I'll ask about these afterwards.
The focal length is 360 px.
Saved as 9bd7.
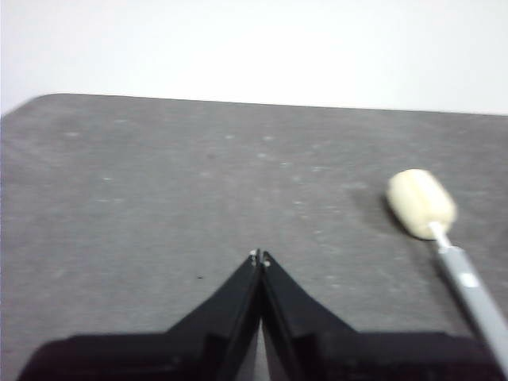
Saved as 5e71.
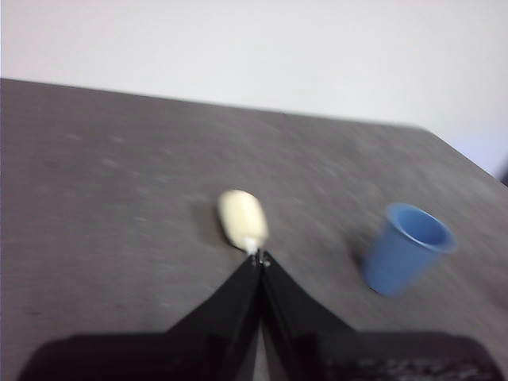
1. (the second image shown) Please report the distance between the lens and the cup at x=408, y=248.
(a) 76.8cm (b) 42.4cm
b
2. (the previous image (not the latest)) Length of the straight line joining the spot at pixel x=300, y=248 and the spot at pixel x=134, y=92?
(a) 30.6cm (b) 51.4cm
b
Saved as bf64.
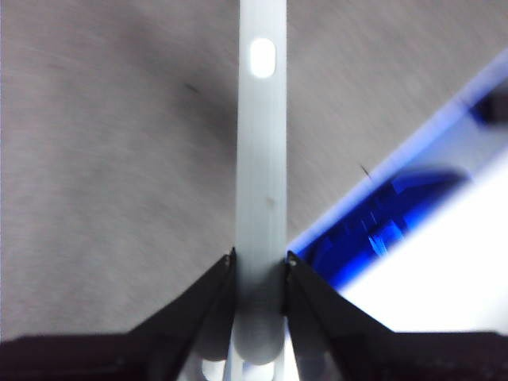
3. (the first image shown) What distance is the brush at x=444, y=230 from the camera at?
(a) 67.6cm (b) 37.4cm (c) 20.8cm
b
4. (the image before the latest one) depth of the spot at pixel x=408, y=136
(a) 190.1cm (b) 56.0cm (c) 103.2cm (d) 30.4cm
c
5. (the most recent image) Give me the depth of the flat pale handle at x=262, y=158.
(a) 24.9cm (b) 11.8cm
b
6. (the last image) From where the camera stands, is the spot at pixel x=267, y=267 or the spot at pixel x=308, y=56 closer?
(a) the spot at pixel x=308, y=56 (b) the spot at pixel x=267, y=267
b
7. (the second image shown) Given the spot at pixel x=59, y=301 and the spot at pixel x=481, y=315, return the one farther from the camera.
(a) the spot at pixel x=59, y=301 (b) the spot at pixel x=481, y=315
b
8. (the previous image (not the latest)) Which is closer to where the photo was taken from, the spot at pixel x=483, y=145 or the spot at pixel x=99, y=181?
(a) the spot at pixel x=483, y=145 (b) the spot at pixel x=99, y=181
b
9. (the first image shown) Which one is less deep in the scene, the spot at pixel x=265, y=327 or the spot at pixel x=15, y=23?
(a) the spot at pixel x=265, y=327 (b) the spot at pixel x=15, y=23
a
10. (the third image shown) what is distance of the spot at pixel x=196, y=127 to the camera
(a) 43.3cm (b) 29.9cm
b
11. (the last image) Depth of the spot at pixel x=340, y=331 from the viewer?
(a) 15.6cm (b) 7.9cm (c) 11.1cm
b
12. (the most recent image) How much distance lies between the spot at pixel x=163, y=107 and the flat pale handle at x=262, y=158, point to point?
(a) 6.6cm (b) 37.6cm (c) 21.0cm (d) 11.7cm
c
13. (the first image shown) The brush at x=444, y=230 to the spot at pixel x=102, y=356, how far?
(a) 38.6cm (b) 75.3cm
a
